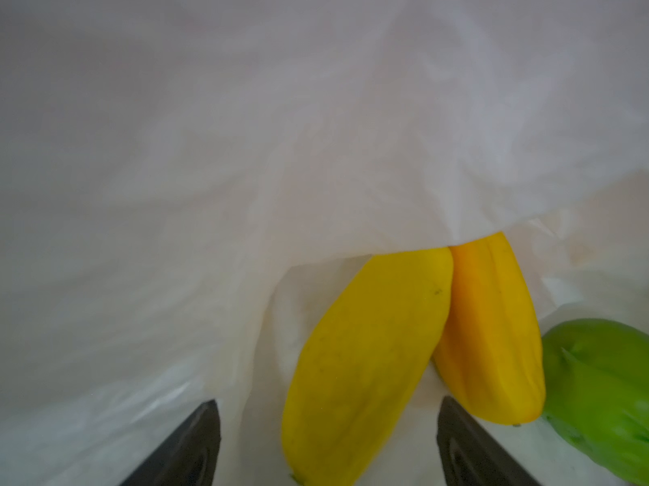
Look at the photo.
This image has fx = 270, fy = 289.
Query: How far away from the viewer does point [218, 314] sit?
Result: 143 millimeters from the camera.
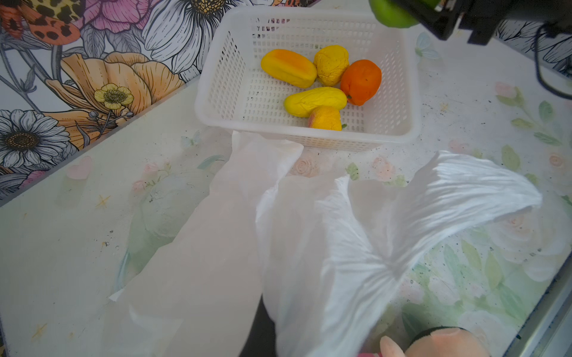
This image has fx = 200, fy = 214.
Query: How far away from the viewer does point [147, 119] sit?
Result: 450 millimeters from the camera.
